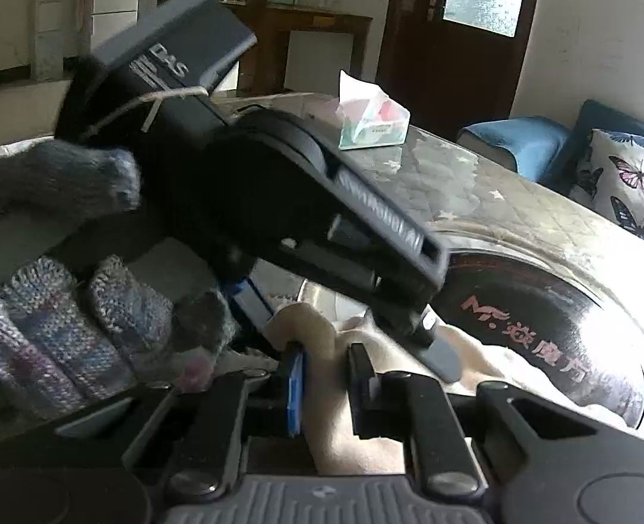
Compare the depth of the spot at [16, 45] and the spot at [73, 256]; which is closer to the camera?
The spot at [73, 256]
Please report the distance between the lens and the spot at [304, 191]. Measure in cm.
13.1cm
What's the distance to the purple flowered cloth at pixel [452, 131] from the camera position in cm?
Not in view
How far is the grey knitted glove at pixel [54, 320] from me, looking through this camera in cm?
11.1cm
